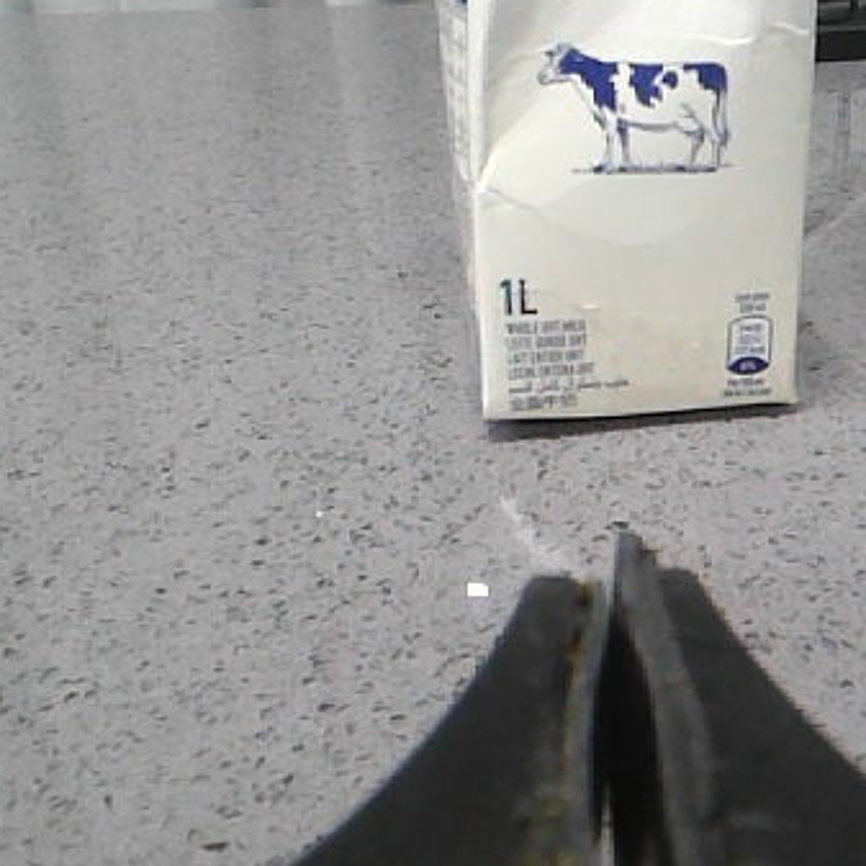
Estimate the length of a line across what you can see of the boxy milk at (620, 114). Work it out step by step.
True span ≈ 7.4 cm
Edge pixels: (448, 114), (808, 114)
Span in the image = 808 − 448 = 360 px
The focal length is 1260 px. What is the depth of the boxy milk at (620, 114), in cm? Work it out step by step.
Depth = focal length × true span ÷ span in the image = 1260 × 7.4 ÷ 360 = 25.9 cm
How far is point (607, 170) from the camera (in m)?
0.260
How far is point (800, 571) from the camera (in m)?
0.240
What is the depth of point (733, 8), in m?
0.249
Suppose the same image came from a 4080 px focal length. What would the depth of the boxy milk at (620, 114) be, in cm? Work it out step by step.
Depth = focal length × true span ÷ span in the image = 4080 × 7.4 ÷ 360 = 83.9 cm
